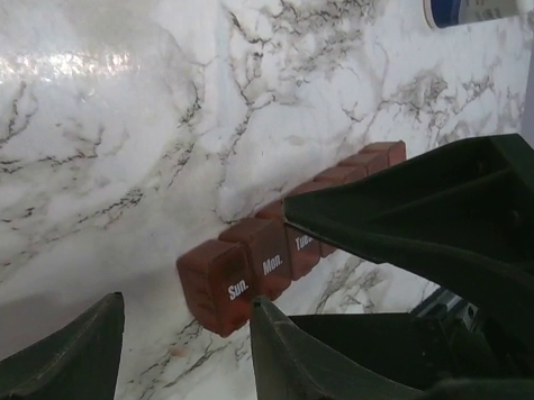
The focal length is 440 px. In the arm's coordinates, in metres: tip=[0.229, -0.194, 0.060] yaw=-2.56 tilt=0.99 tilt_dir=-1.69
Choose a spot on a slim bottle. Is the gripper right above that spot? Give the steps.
Slim bottle: at (456, 0)
Spot straight below the gripper: (109, 280)
Error right in the picture ≈ 0.282 m
Error up in the picture ≈ 0.167 m
Picture right, in the arm's axes = (cos(yaw), sin(yaw)) = (cos(-2.56), sin(-2.56)) = (-0.836, -0.549)
Picture up, in the arm's axes = (-sin(yaw), cos(yaw)) = (0.549, -0.836)
Move = error right × picture right + error up × picture up = 0.282 × (-0.836, -0.549) + 0.167 × (0.549, -0.836) = (-0.144, -0.294) m
Goal = tip + move = (0.229, -0.194) + (-0.144, -0.294) = (0.085, -0.488) m
Length of the move = √((-0.144)² + (-0.294)²) = 0.327 m
Lined up (within 0.02 m)? 0.327 ≥ 0.02, so no
